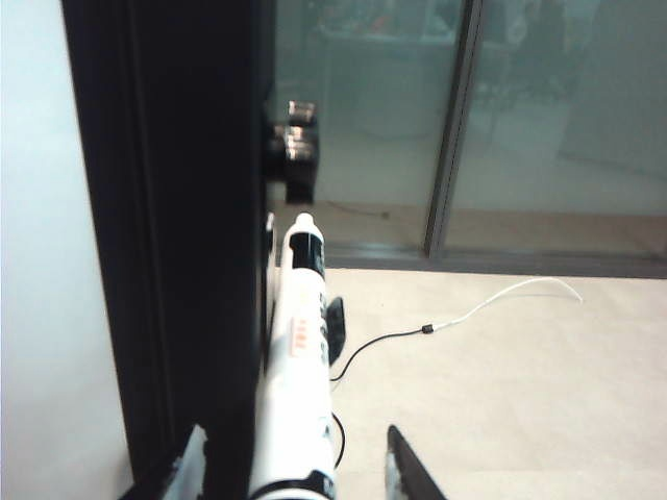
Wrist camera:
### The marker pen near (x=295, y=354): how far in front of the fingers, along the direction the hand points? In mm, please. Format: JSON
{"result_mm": 18}

